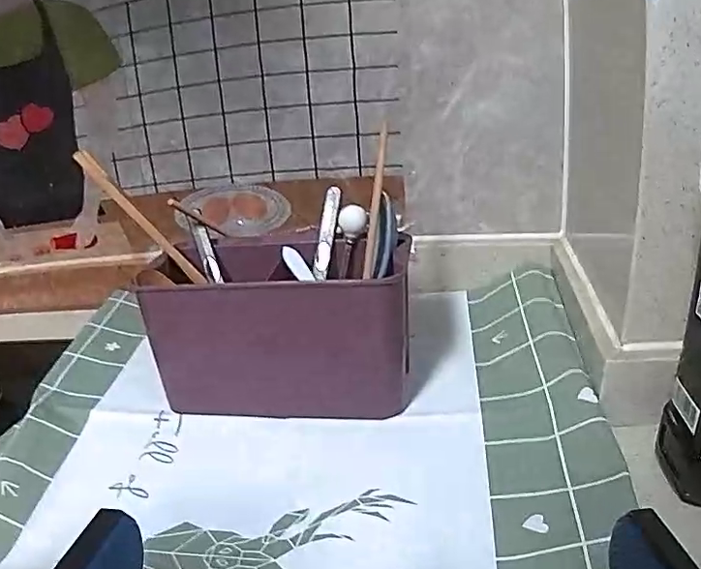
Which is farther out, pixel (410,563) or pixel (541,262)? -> pixel (541,262)
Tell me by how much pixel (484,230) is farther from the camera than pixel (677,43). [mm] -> ~269 mm
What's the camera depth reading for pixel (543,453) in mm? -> ~351 mm
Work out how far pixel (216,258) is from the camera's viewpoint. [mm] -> ~450 mm
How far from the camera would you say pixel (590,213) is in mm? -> ~440 mm
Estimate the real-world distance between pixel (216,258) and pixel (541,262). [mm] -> ~293 mm
